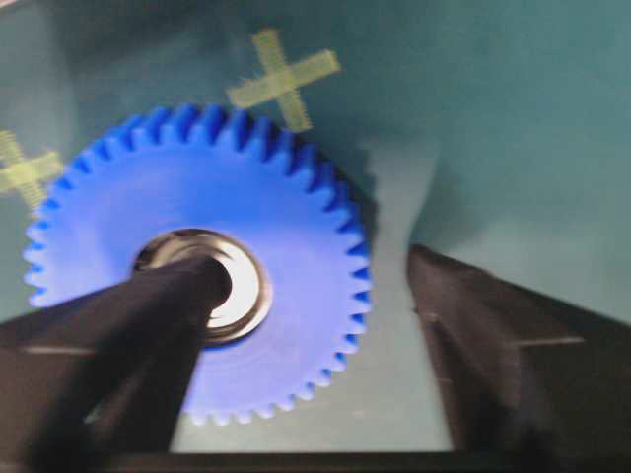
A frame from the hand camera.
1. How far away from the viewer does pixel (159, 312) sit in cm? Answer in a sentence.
Pixel (159, 312) has a depth from the camera of 11.9 cm.
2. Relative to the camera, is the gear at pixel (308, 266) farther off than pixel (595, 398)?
yes
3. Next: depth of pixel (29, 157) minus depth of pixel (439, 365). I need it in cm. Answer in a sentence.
Taking pixel (439, 365) as the reference, pixel (29, 157) is farther away by 3.4 cm.
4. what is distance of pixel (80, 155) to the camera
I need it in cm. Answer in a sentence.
The distance between the lens and pixel (80, 155) is 15.1 cm.
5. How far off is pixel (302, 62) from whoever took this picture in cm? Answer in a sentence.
The camera sees pixel (302, 62) at a depth of 15.3 cm.
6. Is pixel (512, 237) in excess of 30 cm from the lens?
no
